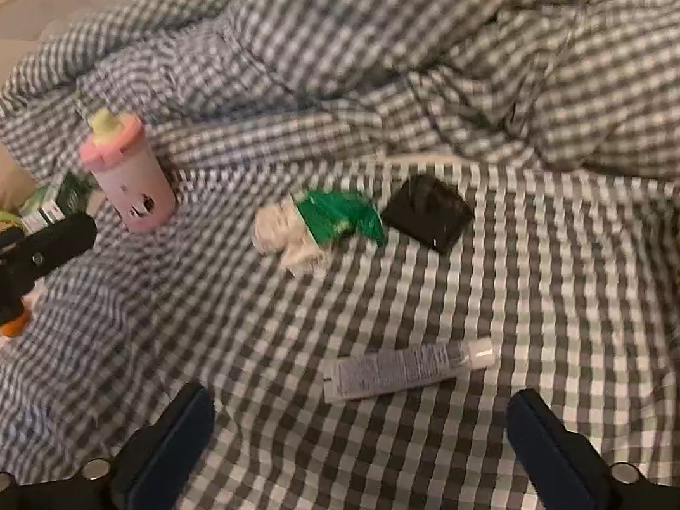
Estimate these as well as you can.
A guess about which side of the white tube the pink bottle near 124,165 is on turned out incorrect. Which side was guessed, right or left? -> right
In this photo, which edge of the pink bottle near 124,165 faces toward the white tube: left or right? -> right
